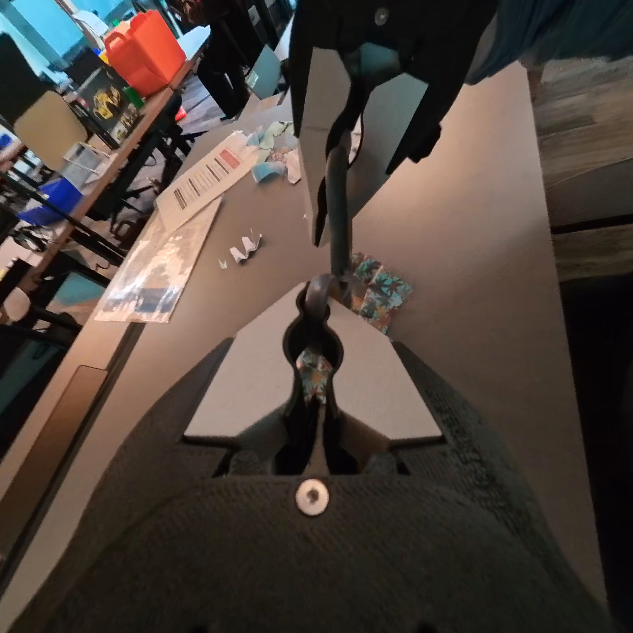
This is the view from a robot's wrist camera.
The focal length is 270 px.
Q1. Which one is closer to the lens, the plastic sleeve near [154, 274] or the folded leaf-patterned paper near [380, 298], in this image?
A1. the folded leaf-patterned paper

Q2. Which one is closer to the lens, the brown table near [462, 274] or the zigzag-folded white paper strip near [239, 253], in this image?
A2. the brown table

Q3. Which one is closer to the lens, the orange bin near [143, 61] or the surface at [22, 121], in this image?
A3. the surface at [22, 121]

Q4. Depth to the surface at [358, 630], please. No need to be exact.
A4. about 0.04 m

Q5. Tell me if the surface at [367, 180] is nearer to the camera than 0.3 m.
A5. yes

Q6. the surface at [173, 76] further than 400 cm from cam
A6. no

